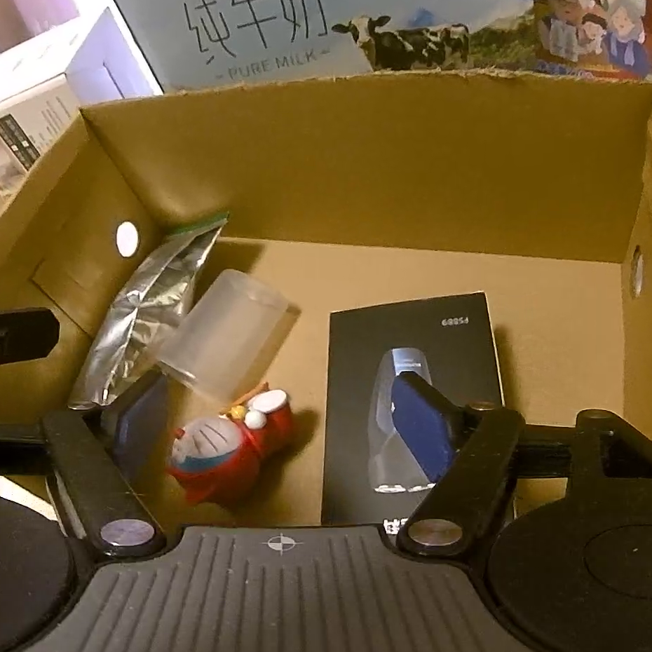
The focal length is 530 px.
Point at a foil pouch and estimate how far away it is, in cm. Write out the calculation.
Location: (149, 311)
Edge pixels: (120, 290), (171, 329)
Span in pixels = √((171 - 120)² + (329 - 290)²) = 64 px
Real span ≈ 3.7 cm
Depth = focal length × real span / span in pixels = 530 × 3.7 / 64 = 30.6 cm
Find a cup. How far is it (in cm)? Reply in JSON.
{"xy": [230, 336], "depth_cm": 30.0}
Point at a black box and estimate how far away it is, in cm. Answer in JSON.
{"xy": [355, 390], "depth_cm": 22.6}
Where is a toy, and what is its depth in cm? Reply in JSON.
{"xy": [230, 448], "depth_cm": 23.2}
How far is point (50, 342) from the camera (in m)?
0.17
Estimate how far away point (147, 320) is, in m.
0.28
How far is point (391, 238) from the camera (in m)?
0.32
